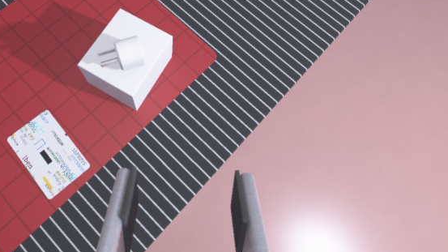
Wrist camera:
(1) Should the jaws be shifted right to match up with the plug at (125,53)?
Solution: no
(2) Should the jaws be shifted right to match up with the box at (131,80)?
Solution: no
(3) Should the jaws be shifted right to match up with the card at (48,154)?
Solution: no
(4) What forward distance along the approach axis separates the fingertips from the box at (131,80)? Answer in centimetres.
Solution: ~21.3 cm
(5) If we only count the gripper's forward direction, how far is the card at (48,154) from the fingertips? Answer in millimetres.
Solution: ~189 mm
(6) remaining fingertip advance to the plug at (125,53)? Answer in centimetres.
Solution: ~20.4 cm
